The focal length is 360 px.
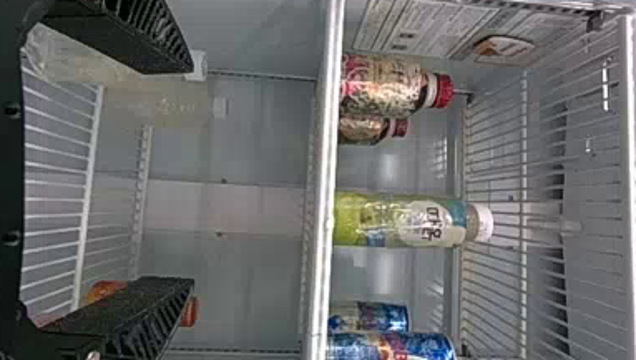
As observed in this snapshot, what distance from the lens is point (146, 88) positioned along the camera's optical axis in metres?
0.37

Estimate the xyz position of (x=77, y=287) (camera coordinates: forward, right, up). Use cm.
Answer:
(43.9, -28.9, -13.0)

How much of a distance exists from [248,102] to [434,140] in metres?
0.35

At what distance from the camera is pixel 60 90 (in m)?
0.39

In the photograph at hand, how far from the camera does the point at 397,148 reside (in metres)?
0.67

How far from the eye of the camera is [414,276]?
0.65 meters

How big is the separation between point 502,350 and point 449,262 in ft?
0.53

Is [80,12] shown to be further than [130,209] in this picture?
No

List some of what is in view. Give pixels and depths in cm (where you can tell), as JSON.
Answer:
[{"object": "orange-capped bottle", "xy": [191, 312]}, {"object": "printed panel", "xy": [425, 29], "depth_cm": 42.8}, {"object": "clear bottles", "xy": [132, 87]}]

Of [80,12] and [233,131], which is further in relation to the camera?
[233,131]

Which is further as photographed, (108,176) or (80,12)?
(108,176)

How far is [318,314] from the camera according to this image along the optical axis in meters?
0.29

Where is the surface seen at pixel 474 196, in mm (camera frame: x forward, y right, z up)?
(624, 273, -29)

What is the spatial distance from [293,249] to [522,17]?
0.48 meters

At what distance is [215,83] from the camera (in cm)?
63.5

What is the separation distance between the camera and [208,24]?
1.504ft

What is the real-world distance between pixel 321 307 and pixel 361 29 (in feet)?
1.08

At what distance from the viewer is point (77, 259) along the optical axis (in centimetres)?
44.0
